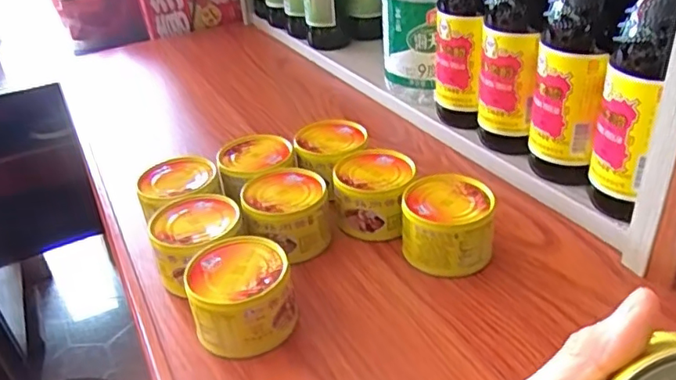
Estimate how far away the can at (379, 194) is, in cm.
50.6
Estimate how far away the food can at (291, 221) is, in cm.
47.8
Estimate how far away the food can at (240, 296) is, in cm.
39.7
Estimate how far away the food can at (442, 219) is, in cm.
44.8
